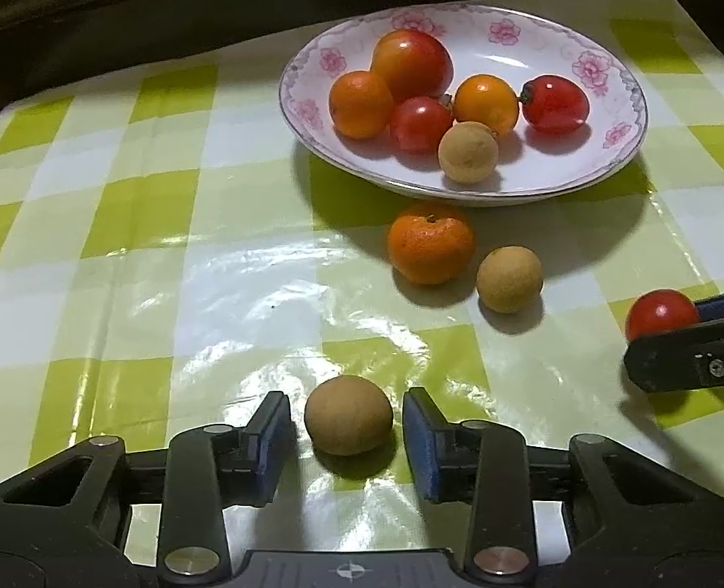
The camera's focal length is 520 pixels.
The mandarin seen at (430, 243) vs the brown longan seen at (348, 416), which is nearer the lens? The brown longan.
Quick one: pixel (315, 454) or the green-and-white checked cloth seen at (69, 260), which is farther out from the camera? The green-and-white checked cloth seen at (69, 260).
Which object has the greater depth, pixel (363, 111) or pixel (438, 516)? Pixel (363, 111).
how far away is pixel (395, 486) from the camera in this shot 154 mm.
